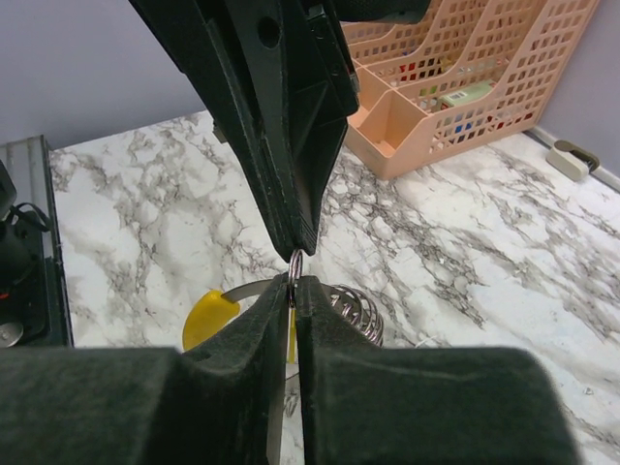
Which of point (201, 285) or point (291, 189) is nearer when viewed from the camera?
point (291, 189)

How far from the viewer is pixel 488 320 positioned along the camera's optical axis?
39.9 cm

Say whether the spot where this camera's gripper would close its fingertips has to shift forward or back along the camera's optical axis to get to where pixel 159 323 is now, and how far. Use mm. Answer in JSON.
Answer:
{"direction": "forward", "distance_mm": 246}

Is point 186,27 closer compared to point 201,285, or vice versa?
point 186,27

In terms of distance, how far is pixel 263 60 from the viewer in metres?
0.134

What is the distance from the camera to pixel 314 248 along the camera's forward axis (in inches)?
5.96

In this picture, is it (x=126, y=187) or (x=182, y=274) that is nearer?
(x=182, y=274)

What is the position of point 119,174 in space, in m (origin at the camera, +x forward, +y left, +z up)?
(0.556, 0.282, 0.087)

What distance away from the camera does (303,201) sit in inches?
5.85

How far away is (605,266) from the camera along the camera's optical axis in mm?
446

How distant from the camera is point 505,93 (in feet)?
1.785

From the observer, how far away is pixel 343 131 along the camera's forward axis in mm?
182

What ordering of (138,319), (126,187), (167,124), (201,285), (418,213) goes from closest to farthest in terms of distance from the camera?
(138,319), (201,285), (418,213), (126,187), (167,124)

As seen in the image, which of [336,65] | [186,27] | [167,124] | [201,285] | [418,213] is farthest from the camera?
[167,124]

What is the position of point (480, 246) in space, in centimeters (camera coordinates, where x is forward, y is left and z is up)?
(46.7, -20.8, -1.5)

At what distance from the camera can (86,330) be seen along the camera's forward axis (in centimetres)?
38.9

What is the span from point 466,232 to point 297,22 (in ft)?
1.302

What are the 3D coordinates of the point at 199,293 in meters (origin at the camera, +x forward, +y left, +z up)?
(0.420, 0.124, -0.065)

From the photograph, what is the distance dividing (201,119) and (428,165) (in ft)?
1.270

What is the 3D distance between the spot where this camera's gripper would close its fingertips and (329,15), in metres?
0.114

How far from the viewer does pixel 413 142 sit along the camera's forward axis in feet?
1.703

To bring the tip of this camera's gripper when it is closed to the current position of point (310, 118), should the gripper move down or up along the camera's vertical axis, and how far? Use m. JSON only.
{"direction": "up", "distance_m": 0.067}

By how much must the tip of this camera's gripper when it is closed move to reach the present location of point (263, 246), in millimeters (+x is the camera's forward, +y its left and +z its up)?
(316, 53, 3)

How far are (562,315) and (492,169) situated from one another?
24.7 cm

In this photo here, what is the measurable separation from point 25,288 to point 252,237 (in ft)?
0.836

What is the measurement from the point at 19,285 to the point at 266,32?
17.25 inches
